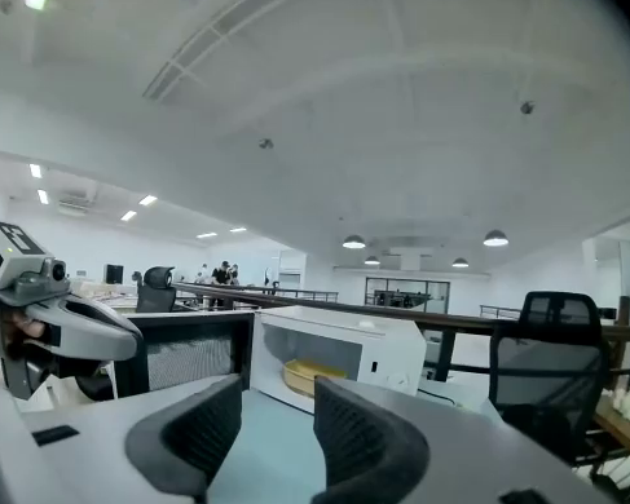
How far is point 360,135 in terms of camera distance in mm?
2848

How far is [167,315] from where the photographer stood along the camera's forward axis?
1.004 ft

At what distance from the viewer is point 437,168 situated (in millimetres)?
3339

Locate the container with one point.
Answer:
[315, 371]

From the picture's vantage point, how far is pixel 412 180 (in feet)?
12.298

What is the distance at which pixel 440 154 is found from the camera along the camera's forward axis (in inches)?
119.11

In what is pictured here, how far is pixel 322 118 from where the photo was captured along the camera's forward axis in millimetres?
2572

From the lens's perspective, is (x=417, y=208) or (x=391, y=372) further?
(x=417, y=208)

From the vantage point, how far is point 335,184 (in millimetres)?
3977

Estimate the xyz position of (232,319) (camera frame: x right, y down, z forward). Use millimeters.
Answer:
(-206, 169, 440)

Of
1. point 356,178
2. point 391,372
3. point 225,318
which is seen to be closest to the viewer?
point 391,372

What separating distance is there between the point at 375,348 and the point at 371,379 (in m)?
0.065

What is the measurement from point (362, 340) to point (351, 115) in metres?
3.031

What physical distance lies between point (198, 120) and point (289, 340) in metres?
3.181

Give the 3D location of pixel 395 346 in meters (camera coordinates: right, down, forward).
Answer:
(0.156, 0.173, 0.336)

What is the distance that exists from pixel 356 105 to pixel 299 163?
4.573ft

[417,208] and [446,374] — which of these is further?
[417,208]

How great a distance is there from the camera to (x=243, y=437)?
11.20 inches
